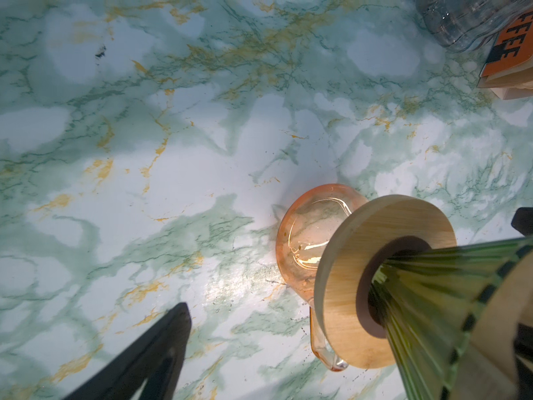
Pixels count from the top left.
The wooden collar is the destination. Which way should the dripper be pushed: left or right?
left
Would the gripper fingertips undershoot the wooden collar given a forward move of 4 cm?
No
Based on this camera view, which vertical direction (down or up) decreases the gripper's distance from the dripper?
up
